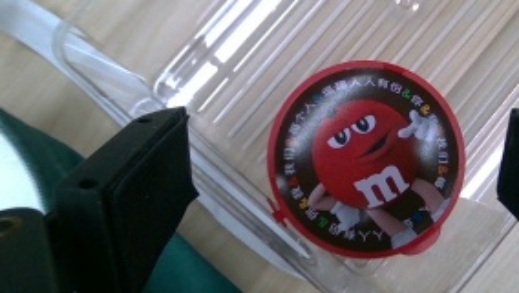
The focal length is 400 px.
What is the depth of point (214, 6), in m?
0.218
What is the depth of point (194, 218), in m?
0.206
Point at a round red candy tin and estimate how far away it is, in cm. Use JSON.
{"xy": [368, 158], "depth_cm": 12.8}
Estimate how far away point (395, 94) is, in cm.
13.1
